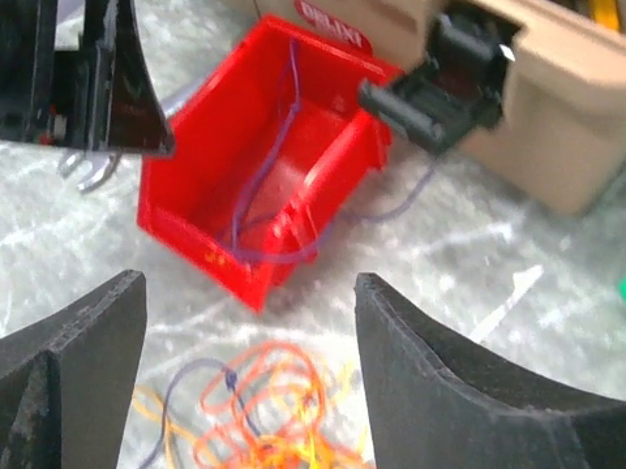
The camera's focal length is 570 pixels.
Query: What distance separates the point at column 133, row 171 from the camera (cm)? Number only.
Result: 47.0
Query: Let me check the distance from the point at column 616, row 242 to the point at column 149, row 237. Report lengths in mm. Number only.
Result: 332
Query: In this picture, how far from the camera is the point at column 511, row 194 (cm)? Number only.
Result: 40.9
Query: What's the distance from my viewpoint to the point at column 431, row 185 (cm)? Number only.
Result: 42.1
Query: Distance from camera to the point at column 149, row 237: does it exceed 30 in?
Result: No
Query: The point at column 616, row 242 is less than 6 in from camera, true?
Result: No
